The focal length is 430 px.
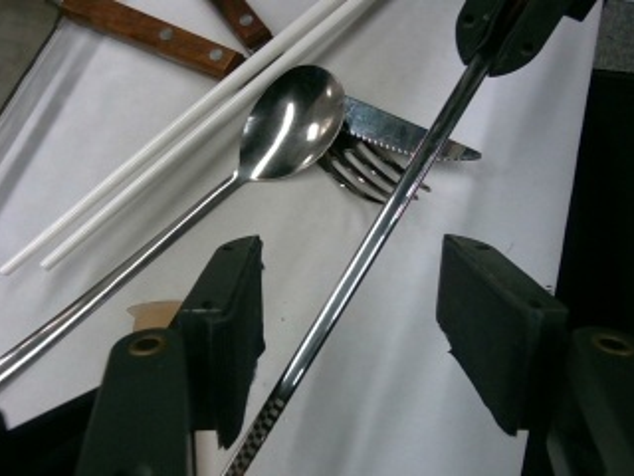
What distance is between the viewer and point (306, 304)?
0.159 meters

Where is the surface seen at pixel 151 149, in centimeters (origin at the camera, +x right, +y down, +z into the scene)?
(-6.8, -3.6, 17.7)

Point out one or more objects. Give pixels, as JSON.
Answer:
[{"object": "slim steel rod", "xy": [363, 246]}]

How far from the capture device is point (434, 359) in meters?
0.149

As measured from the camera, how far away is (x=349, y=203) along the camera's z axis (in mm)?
170

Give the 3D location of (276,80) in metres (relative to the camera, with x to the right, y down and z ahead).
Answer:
(-0.016, -0.062, 0.169)

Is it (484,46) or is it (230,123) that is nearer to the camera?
(484,46)

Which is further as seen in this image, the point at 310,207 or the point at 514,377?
the point at 310,207

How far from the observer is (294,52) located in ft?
0.610

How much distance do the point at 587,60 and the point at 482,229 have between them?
91 mm

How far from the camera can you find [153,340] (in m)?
0.070

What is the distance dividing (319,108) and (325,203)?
0.036 meters

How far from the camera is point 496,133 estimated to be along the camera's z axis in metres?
0.174

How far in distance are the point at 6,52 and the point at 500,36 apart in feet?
0.660

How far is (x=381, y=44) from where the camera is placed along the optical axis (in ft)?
0.632

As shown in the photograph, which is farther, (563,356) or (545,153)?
(545,153)

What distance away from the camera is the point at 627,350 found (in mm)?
64

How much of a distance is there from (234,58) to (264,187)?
5.8 cm
